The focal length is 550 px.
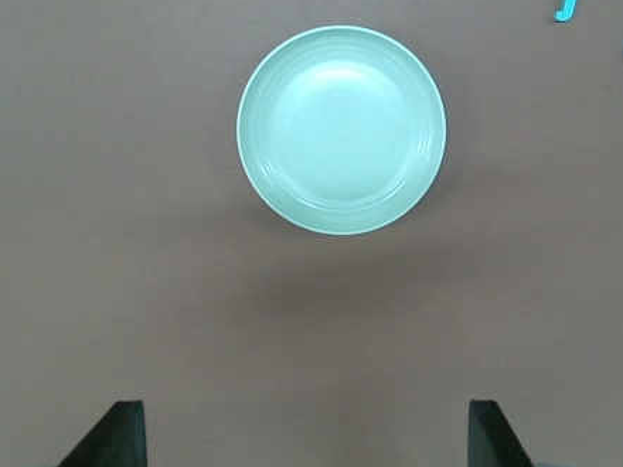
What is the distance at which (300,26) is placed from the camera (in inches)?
20.05

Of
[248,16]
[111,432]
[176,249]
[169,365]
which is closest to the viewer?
[111,432]

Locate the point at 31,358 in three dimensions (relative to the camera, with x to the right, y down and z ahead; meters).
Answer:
(-0.304, 0.136, 0.621)

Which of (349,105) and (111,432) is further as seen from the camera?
(349,105)

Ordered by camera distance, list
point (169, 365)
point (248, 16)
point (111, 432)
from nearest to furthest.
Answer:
point (111, 432) → point (248, 16) → point (169, 365)

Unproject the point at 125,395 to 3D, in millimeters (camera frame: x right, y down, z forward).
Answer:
(-205, 179, 629)

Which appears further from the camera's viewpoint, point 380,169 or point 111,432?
point 380,169

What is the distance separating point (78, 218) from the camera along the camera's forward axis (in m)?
0.573

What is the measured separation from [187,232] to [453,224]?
273 millimetres

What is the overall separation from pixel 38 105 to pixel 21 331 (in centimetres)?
24.5

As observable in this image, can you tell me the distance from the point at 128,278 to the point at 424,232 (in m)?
0.312

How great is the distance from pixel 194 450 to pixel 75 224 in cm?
28.8

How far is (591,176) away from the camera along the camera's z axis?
21.13 inches

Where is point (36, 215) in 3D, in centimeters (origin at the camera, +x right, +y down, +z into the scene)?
(-28.0, -1.9, 57.4)

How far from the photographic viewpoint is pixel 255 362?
61.1cm

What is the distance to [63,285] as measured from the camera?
1.949ft

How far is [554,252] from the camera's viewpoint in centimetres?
56.1

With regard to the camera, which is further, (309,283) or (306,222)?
(309,283)

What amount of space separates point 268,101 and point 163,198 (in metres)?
0.147

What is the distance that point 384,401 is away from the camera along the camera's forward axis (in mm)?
618

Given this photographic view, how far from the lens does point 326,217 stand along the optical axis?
542mm

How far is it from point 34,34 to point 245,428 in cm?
46.3

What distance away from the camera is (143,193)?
0.562 m
